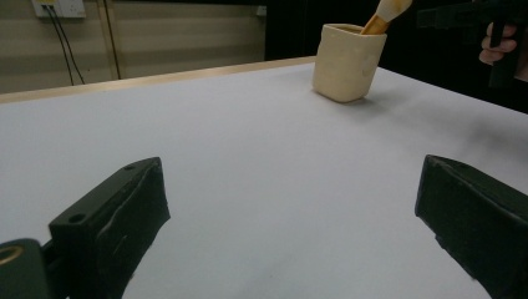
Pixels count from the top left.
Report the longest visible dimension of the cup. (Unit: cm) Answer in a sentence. My estimate is 13.4 cm.
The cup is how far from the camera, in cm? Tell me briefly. Approximately 40.0 cm.
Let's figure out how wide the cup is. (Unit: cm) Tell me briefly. Somewhere near 9.5 cm.
